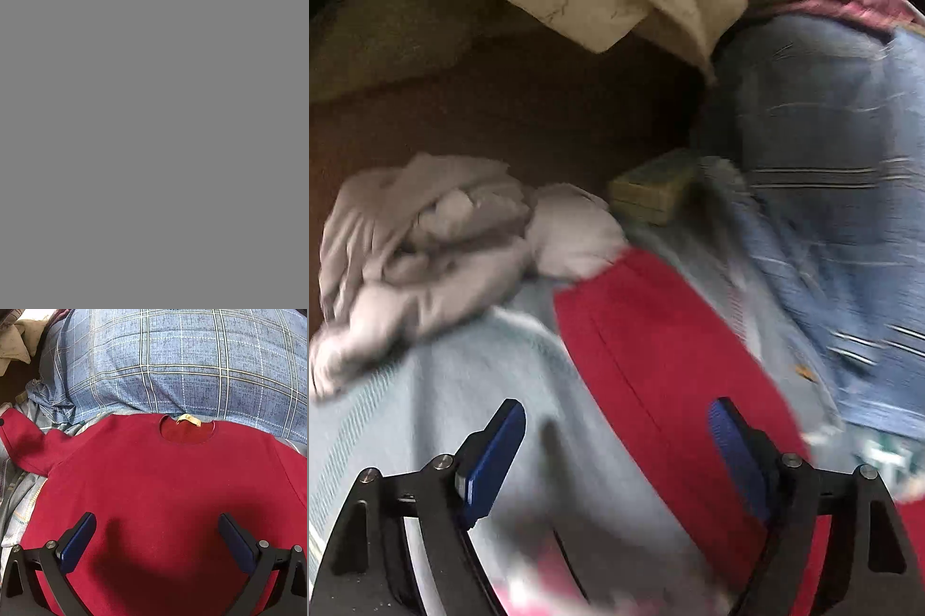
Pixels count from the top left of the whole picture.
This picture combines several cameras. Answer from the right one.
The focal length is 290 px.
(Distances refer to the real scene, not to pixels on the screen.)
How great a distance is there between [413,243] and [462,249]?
1.65 inches

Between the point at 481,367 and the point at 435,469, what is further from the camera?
the point at 481,367

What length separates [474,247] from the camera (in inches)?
8.33

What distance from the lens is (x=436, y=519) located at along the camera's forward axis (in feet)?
0.140

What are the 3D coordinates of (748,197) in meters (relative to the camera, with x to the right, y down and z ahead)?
(0.128, -0.109, 0.250)

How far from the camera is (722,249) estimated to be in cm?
26.2

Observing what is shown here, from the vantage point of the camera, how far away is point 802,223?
256 mm

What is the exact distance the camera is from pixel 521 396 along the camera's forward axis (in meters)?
0.174

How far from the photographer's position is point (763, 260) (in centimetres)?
24.4

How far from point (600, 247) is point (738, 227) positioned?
5.01 inches

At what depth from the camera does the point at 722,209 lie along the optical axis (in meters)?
0.256

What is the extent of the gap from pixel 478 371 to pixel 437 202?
136 millimetres

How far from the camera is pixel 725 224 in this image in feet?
0.850

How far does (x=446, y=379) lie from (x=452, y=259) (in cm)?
9.4

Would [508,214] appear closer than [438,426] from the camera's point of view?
No

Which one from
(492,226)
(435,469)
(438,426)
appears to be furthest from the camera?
(492,226)

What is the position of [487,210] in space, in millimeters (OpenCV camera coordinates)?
(-101, -76, 202)
